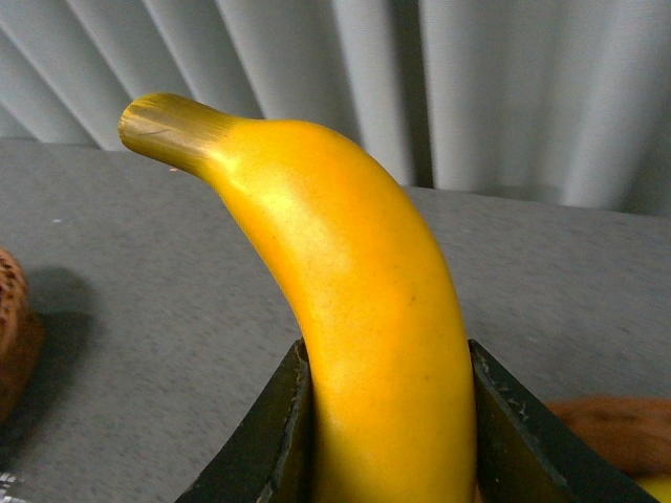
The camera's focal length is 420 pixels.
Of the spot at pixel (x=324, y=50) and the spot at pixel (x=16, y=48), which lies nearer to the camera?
the spot at pixel (x=324, y=50)

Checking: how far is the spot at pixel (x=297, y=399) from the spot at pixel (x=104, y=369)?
355 mm

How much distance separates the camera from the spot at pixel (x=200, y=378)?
334 mm

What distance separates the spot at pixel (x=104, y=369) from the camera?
363 mm

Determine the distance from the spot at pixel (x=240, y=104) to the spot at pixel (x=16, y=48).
302 mm

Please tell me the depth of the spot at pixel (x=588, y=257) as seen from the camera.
321 mm

